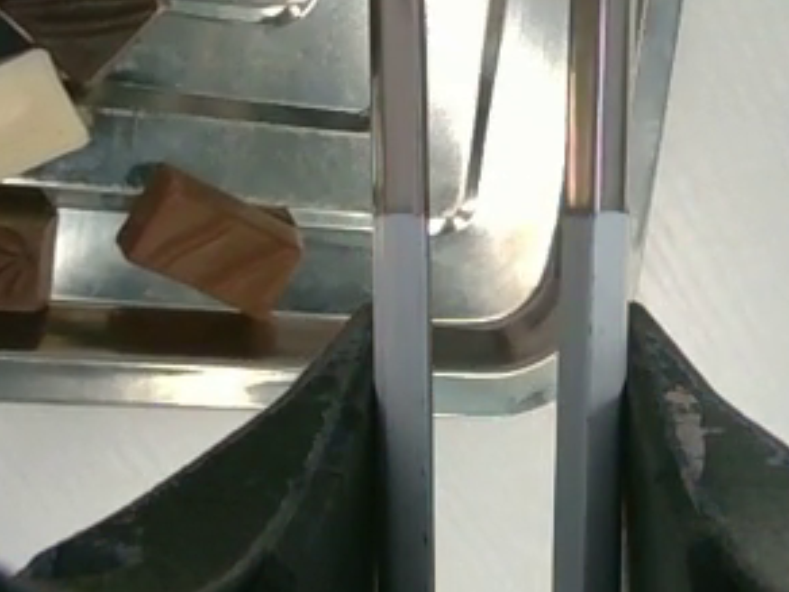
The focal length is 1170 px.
(1) Is the brown cube seen at (x=201, y=236) wider than 4 centimetres in width? (yes/no)
Solution: No.
(2) Should the brown cube seen at (x=201, y=236) be moved right or left so that it lands in the horizontal middle of the photo?
Solution: right
